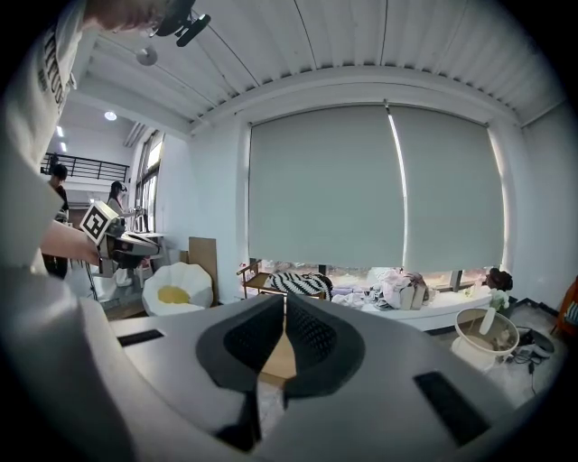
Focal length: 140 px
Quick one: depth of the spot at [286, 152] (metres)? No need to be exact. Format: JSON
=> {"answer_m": 1.5}
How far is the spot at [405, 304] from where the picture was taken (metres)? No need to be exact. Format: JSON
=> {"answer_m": 0.9}
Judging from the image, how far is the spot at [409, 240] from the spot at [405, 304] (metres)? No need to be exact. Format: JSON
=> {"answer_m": 0.6}
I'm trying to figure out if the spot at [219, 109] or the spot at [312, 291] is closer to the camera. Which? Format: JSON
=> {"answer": "spot at [312, 291]"}
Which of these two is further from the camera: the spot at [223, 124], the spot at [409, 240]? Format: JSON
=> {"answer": "spot at [223, 124]"}
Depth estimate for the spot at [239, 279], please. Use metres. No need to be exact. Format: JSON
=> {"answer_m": 1.5}
